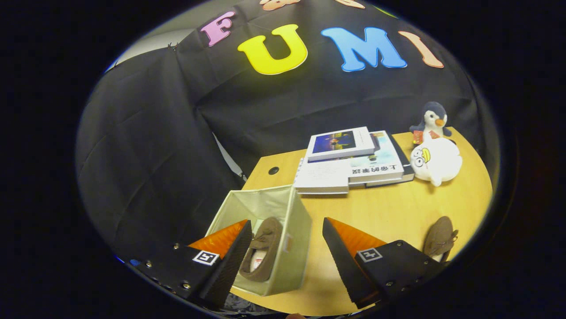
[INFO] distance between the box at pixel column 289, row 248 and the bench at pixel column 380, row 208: 26.8 cm
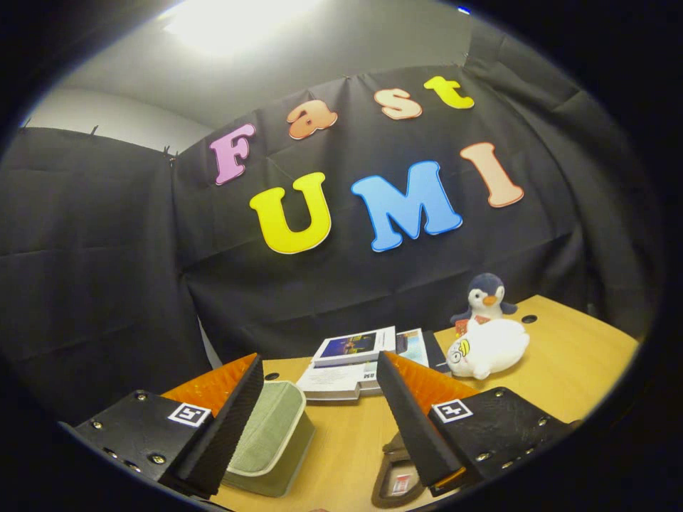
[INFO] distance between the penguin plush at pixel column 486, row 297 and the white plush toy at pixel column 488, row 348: 16.0 cm
